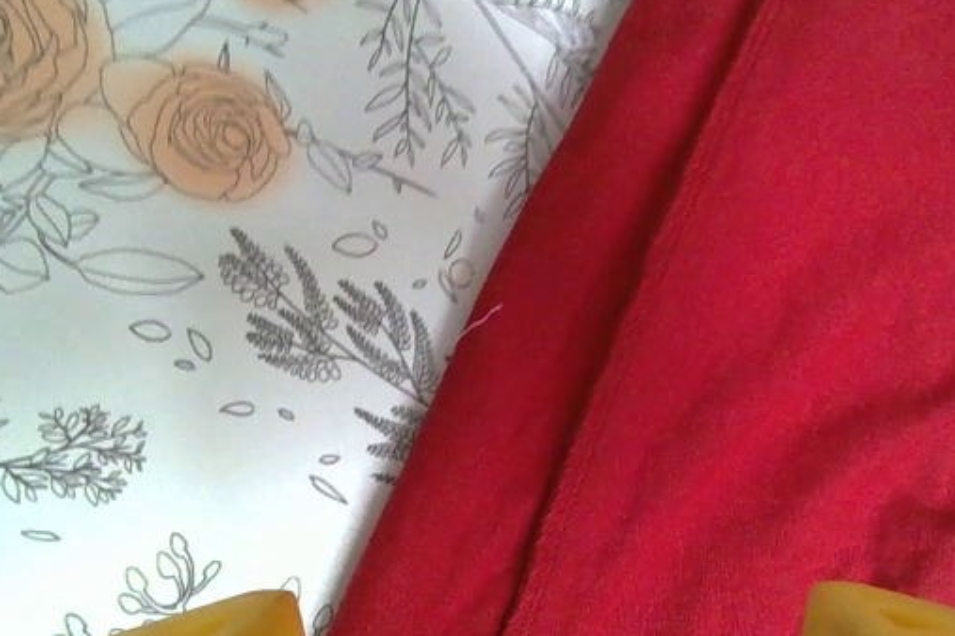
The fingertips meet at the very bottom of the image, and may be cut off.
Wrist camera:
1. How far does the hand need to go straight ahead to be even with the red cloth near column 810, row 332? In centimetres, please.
11.1 cm
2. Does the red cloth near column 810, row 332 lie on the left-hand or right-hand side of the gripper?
right
